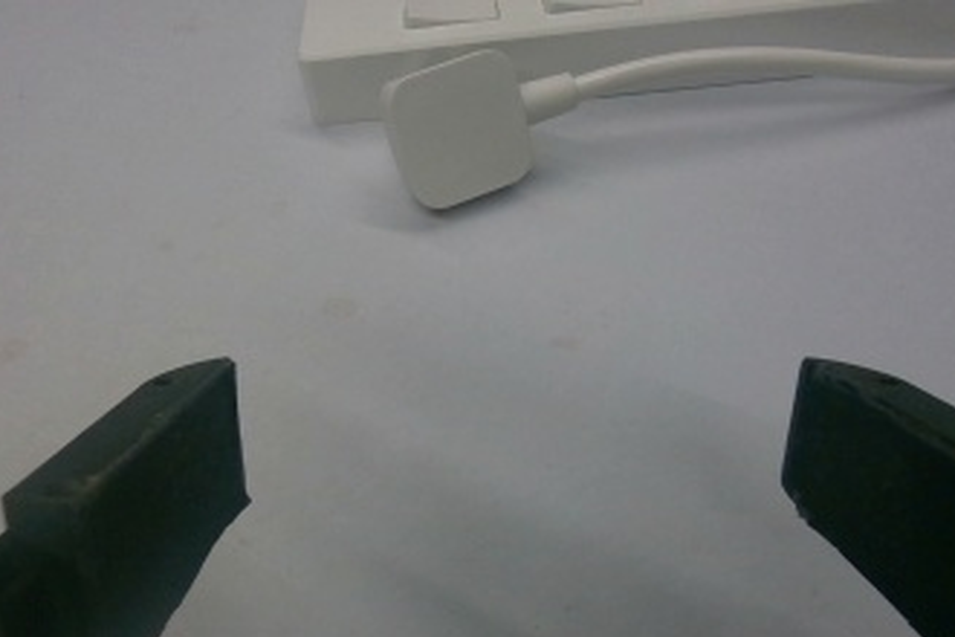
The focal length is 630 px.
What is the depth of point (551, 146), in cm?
19.8
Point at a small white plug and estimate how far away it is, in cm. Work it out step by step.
Location: (455, 114)
Opposite edges: (396, 152), (574, 92)
Size in the image = sqrt((574 - 396)**2 + (152 - 92)**2) = 188 px
True size ~ 5.3 cm
Distance from the camera = focal length * true size / size in the image = 630 * 5.3 / 188 = 17.8 cm
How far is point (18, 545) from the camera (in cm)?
6.1
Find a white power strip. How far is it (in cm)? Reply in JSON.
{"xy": [371, 39], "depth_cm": 19.7}
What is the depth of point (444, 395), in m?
0.150
